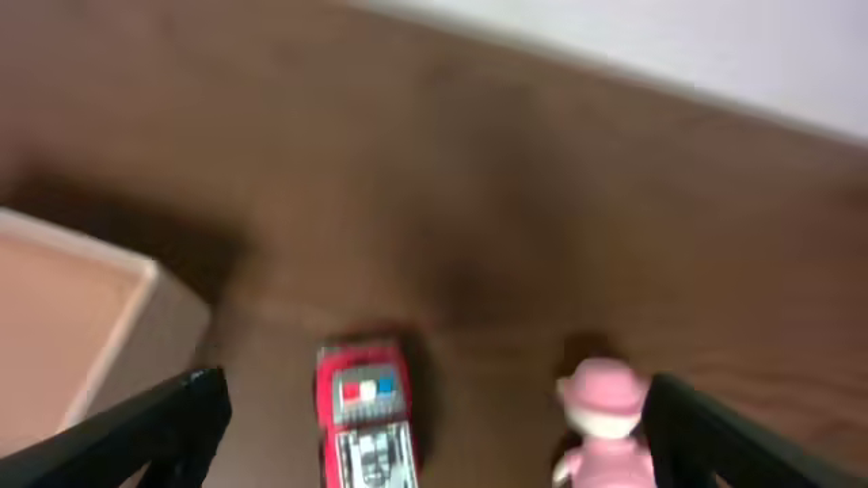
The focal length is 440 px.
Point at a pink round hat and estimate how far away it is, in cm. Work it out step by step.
Pixel: (604, 388)
Endpoints: (598, 412), (607, 359)
Size in the image = sqrt((607 - 598)^2 + (412 - 359)^2) = 54 px
Actual size: about 3.7 cm
Distance = focal length * actual size / size in the image = 440 * 3.7 / 54 = 30.1 cm
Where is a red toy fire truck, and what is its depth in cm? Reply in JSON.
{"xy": [362, 381], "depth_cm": 24.7}
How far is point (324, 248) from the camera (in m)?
0.344
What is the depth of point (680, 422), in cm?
8.0
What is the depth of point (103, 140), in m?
0.344
